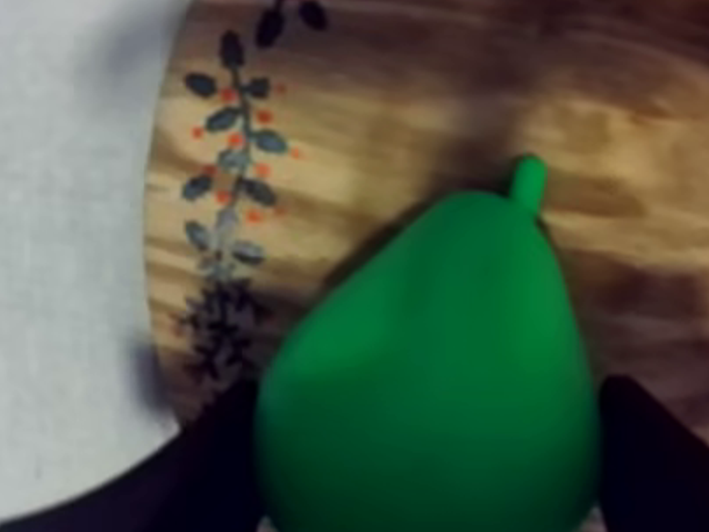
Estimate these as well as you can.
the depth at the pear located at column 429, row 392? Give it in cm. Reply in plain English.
10.4 cm, roughly.
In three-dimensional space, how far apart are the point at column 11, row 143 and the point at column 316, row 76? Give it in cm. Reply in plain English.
It comes to 8.3 cm.
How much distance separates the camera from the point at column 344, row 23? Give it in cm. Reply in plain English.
Estimated at 14.0 cm.
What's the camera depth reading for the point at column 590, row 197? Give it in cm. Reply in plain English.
Somewhere near 14.4 cm.
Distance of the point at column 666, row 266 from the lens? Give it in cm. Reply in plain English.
14.5 cm.
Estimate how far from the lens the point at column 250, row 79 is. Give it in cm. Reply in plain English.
The depth is 14.2 cm.
